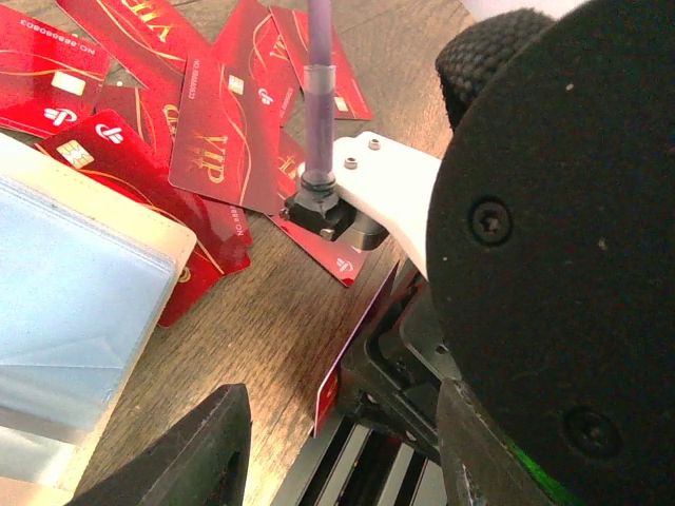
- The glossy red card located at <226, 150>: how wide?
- Approximately 5.4 centimeters
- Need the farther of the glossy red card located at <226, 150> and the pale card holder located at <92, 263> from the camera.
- The glossy red card
